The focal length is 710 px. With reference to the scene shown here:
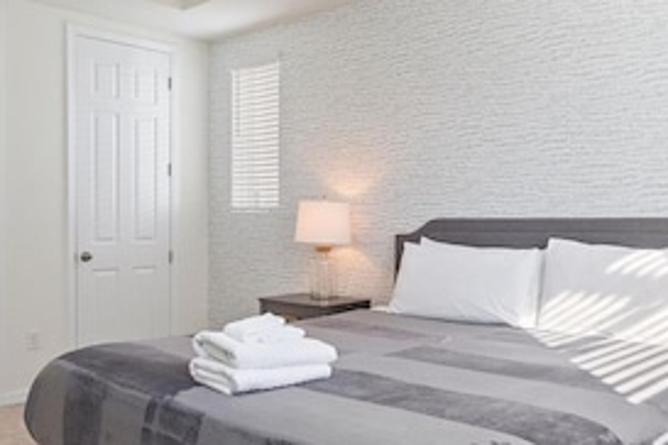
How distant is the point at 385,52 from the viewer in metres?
4.36

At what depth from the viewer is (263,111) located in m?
5.26

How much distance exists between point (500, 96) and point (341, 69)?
50.0 inches

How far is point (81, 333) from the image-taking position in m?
5.01

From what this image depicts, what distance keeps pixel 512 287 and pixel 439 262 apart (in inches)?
17.3

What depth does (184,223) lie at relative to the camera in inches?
222

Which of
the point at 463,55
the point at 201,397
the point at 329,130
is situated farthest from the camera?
the point at 329,130

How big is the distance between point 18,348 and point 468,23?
3.45 metres

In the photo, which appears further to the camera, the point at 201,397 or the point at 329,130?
the point at 329,130

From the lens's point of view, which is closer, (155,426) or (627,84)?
(155,426)

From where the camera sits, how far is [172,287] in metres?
5.56

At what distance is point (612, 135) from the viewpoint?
3282 mm

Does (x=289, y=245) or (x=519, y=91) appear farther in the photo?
(x=289, y=245)

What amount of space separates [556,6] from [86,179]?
130 inches

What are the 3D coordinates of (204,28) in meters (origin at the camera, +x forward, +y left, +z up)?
(5.28, 0.94, 1.43)

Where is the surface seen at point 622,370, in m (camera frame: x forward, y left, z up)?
(2.23, -0.93, -0.47)

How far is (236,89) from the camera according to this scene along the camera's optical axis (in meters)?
5.48

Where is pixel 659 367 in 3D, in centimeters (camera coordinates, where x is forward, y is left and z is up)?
(226, -107, -47)

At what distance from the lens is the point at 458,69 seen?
395cm

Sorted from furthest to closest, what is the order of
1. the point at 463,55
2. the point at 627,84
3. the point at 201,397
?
the point at 463,55
the point at 627,84
the point at 201,397

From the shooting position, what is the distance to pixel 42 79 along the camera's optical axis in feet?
15.8

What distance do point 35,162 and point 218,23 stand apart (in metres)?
1.56

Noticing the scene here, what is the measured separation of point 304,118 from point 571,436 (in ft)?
11.8
